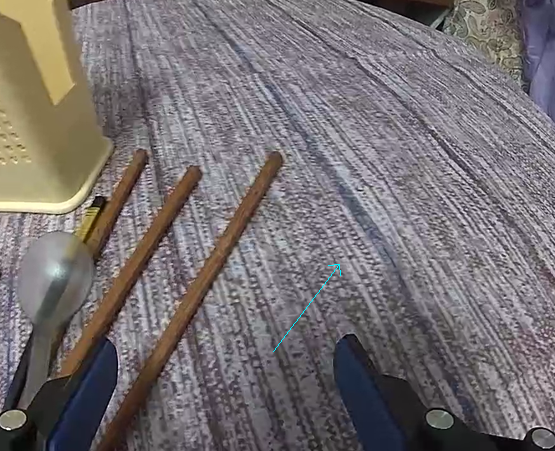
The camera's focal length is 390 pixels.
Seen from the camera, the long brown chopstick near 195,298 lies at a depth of 5.8 in.
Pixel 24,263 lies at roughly 5.5 in from the camera.
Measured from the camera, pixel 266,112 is 9.3 in away.
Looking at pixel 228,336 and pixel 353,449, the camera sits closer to pixel 353,449.
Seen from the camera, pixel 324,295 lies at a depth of 5.9 in.
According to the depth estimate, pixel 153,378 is 5.0 in from the camera.
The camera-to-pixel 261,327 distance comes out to 5.6 in.
